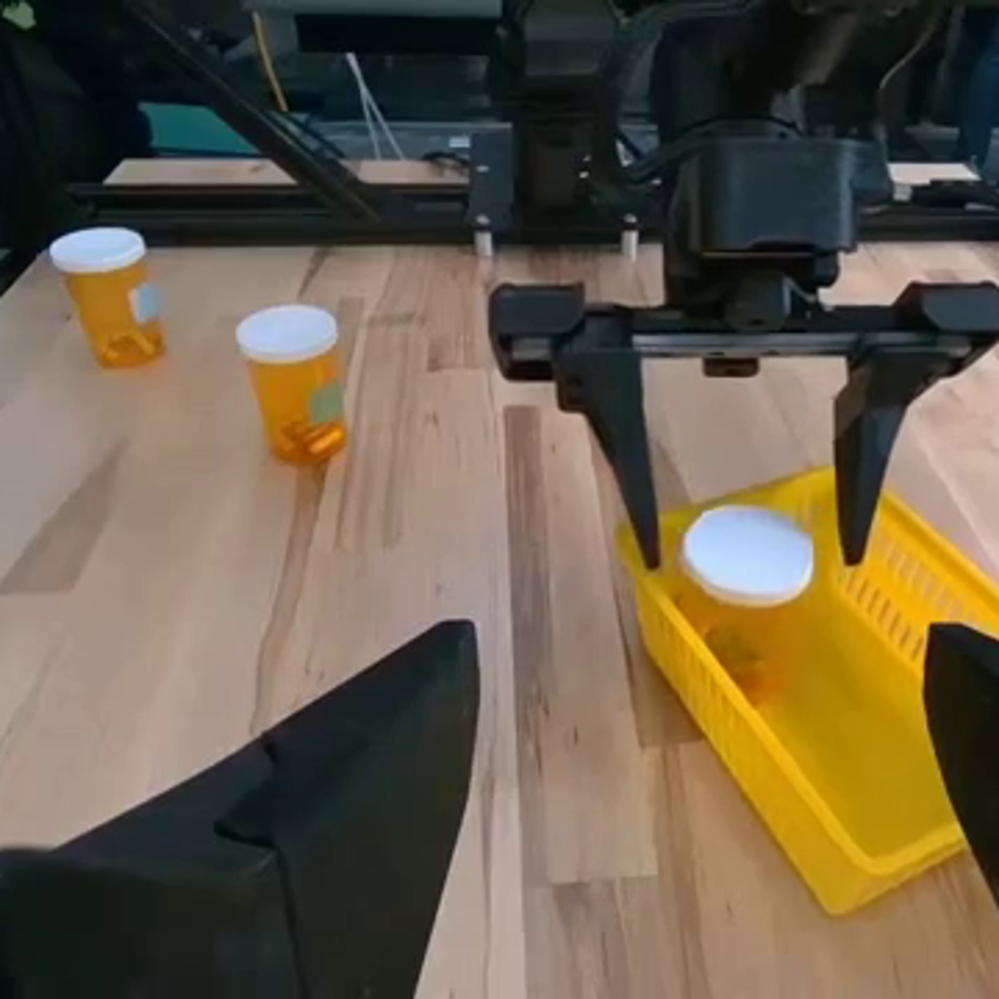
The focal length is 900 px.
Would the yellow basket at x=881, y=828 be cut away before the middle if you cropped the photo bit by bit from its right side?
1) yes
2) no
1) yes
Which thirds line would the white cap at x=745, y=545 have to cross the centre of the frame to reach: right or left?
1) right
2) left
2) left
